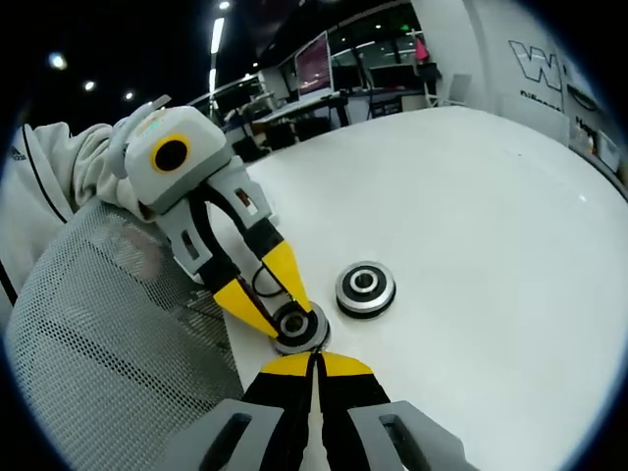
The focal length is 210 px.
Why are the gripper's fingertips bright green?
They aren't green; they're yellow.

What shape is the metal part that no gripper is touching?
It is a round ring with a hole in the middle.

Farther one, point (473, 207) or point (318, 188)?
point (318, 188)

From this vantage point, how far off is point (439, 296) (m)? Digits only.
0.134

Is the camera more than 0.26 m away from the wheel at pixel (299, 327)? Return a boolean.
false

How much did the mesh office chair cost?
The photo can't show that.

